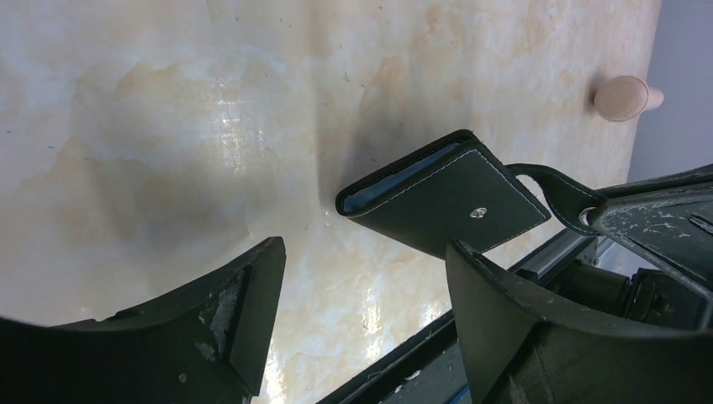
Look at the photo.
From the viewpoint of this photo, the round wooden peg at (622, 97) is 37.9 cm away.
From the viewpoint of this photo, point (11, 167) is 10.3 cm away.
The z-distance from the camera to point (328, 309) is 19.9 cm.
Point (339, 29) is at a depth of 16.7 cm.
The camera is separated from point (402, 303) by 24.5 cm.
